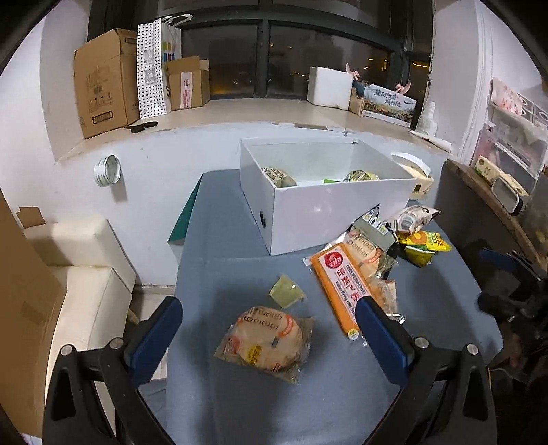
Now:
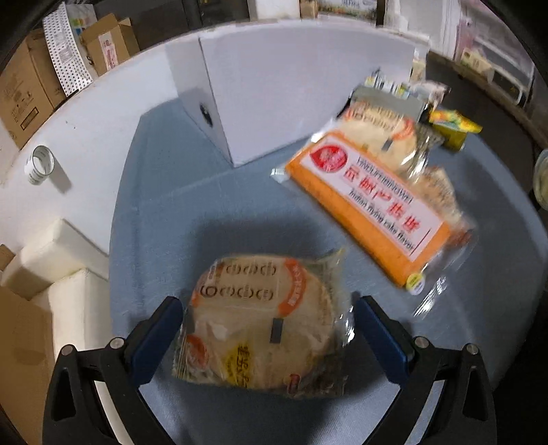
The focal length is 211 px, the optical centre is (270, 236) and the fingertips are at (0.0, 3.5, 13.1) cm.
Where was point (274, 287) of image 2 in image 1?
[279, 324]
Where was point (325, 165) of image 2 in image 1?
[330, 263]
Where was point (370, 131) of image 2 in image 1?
[355, 252]
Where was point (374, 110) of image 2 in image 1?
[361, 240]
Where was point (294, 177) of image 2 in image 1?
[313, 265]
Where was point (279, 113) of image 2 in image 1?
[312, 228]
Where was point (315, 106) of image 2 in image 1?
[337, 222]
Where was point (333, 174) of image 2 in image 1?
[332, 269]
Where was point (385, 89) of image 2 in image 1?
[374, 225]
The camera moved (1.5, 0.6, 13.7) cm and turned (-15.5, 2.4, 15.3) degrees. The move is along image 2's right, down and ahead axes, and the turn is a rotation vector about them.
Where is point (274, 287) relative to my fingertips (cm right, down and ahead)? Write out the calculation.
Match in image 1: (279, 324)
Lens distortion: too large to triangulate
Depth by eye ≈ 10.5 cm
Right of the camera = (x − centre x) × depth ÷ focal length = (274 − 270) × 10.5 ÷ 211 = 0.2 cm
Down from the camera = (y − centre y) × depth ÷ focal length = (287 − 236) × 10.5 ÷ 211 = 2.5 cm
Offset = (right, down, depth) − fingertips = (0.2, 2.5, 10.5) − (0.0, 3.5, 13.1) = (0.2, -1.0, -2.6) cm
Would the fingertips close on that exact spot? maybe
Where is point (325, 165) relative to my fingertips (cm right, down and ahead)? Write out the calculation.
Match in image 1: (330, 263)
Lens distortion: too large to triangulate
Depth by eye ≈ 14.4 cm
Right of the camera ≈ 4.1 cm
Down from the camera ≈ -5.2 cm
Offset = (right, down, depth) − fingertips = (4.1, -5.2, 14.4) − (0.0, 3.5, 13.1) = (4.1, -8.7, 1.3) cm
Would the fingertips close on that exact spot? no
